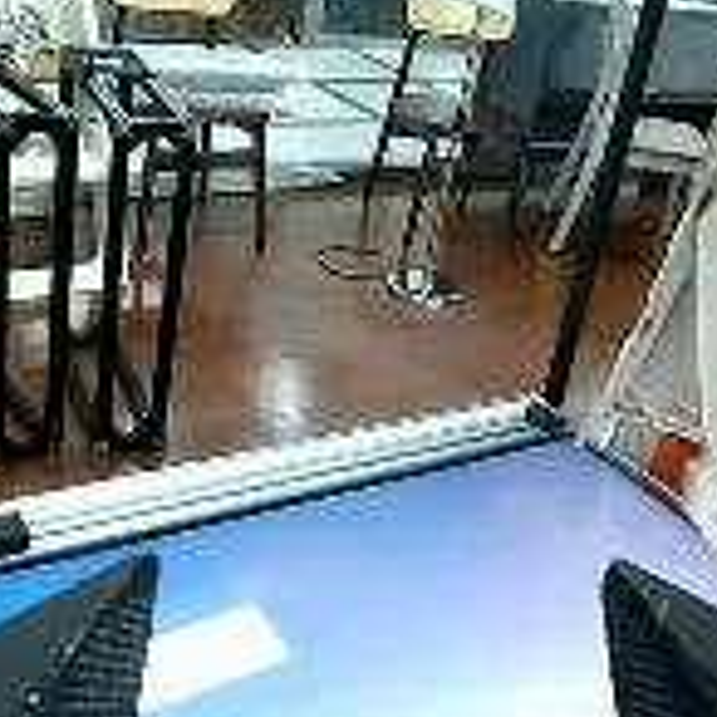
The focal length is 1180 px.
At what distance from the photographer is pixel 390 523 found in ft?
3.77

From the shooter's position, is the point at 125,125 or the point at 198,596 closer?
the point at 198,596

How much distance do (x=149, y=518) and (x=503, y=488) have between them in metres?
0.38

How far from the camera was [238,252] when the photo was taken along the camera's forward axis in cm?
353.9

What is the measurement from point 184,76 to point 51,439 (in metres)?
1.15

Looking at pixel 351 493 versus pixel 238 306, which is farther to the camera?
pixel 238 306

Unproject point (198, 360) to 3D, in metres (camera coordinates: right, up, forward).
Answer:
(-0.390, -0.006, 2.875)

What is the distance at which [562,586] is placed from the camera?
109.8cm

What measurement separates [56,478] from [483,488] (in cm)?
129.5

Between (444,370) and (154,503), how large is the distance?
78.72 inches

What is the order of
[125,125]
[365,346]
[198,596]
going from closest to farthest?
[198,596]
[125,125]
[365,346]

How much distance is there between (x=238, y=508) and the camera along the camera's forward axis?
1.11 metres

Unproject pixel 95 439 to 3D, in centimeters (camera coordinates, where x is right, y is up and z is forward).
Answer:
(-53.8, -16.6, 240.0)

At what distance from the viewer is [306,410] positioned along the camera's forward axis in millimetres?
2737

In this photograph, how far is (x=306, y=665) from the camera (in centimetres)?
94.6

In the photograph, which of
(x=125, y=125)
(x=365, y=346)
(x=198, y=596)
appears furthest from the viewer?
(x=365, y=346)

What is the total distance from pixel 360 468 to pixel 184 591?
0.878 ft

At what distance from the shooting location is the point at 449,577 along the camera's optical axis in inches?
42.68

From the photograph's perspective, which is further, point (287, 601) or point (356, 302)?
point (356, 302)

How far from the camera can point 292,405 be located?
2743mm

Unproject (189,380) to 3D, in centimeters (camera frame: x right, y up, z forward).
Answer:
(-39.9, -5.2, 277.2)

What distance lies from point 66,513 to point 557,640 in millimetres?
451

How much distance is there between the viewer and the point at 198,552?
1059 mm
